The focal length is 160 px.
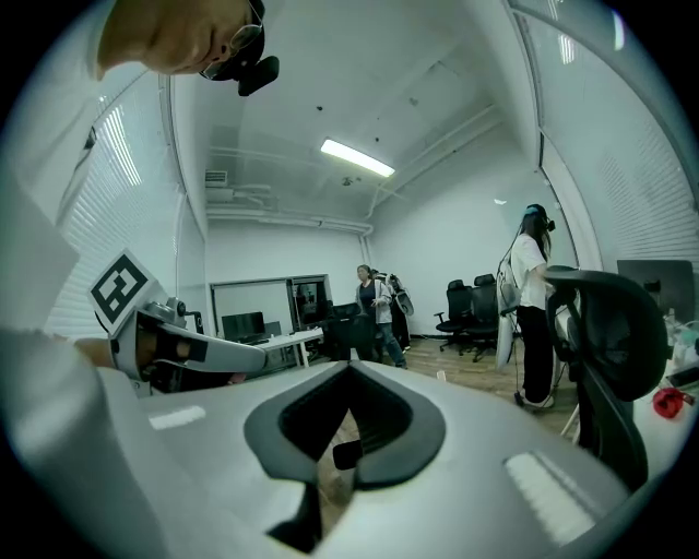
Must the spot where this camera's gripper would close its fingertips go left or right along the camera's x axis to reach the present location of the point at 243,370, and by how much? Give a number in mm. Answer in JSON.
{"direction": "left", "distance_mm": 92}

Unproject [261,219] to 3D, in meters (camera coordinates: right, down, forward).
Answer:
(-1.512, -1.081, 2.627)

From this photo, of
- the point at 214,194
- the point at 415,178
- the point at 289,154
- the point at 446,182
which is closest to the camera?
the point at 214,194

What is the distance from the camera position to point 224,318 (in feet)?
6.84

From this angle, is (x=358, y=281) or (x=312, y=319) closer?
(x=312, y=319)

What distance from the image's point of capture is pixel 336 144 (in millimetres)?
1624

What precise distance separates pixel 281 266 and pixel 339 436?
2.74 metres

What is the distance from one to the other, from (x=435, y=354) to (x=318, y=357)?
2.24m

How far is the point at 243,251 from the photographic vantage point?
2.64 meters

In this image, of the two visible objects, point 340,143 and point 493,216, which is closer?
point 340,143

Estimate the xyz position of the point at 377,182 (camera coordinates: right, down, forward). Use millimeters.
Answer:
(659, -2198, 3346)

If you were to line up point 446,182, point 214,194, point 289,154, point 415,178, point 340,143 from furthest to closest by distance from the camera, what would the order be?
point 415,178
point 446,182
point 289,154
point 214,194
point 340,143

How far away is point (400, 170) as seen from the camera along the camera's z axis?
110.48 inches

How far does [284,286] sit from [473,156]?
4235mm

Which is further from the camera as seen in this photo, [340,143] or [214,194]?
[214,194]

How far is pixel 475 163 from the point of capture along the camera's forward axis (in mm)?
2083

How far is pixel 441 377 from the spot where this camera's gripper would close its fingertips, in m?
0.66

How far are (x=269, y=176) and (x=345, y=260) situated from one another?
2.38 meters

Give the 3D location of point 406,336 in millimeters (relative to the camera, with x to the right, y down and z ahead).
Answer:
(1156, 1085, 3057)

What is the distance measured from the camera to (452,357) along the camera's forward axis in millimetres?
2143

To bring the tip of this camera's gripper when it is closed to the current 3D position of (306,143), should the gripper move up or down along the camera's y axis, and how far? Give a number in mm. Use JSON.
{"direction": "up", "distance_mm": 2274}

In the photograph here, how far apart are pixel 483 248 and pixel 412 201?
69.30 inches

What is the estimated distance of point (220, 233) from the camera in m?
2.44

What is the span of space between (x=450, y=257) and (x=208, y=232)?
14.312ft

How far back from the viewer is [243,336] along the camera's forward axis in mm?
2199

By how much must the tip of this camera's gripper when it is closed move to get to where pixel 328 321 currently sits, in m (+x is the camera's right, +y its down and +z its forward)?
(-0.220, 0.413, 1.781)

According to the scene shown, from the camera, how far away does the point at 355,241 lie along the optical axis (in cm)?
414.2
